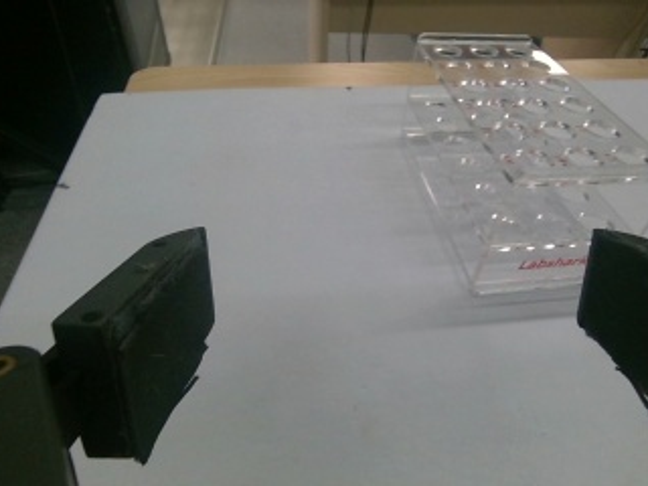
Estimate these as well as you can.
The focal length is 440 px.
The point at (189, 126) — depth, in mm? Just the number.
329
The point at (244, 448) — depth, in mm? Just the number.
163
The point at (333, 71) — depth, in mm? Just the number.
456
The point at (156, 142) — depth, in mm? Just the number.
313
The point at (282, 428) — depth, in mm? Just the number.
169
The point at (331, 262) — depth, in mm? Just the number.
233
